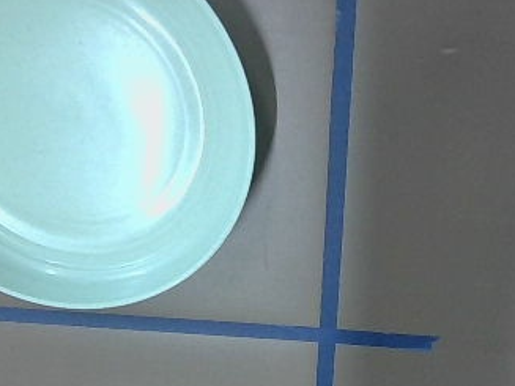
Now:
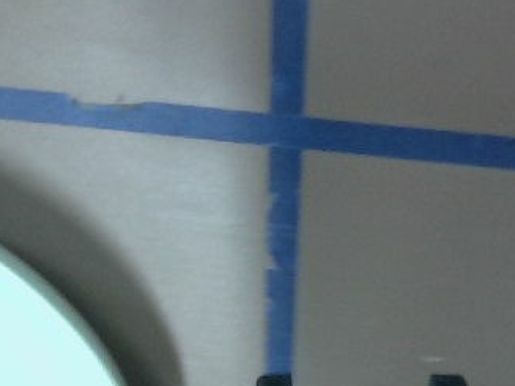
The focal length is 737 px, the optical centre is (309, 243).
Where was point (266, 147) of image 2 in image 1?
out of view
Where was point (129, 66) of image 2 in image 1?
out of view
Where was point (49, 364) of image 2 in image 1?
[189, 68]
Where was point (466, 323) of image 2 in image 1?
[473, 17]
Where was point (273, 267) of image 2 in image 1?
out of view
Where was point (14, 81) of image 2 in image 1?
out of view
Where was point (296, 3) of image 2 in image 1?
out of view
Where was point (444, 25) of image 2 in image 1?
out of view
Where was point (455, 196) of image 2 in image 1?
out of view
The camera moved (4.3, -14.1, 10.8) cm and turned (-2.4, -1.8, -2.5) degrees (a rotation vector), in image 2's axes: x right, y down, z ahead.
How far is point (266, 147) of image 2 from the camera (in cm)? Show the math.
Same point in image 1: out of view, so can't triangulate
Estimated depth ~ 21.1 cm
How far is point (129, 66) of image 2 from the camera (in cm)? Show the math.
Same point in image 1: out of view, so can't triangulate
Estimated depth ~ 20.4 cm
